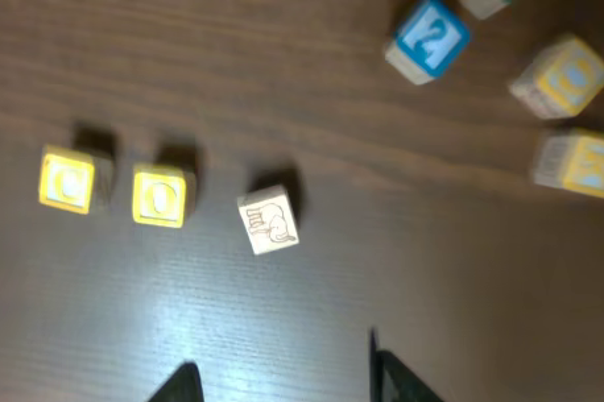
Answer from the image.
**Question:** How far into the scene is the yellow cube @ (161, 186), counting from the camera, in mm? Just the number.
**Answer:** 248

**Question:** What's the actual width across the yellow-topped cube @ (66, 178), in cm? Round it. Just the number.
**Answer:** 3

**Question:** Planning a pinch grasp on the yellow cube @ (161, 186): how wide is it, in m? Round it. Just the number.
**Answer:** 0.03

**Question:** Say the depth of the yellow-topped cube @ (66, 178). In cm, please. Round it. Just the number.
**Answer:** 25

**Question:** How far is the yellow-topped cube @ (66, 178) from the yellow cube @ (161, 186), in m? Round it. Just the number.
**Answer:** 0.06

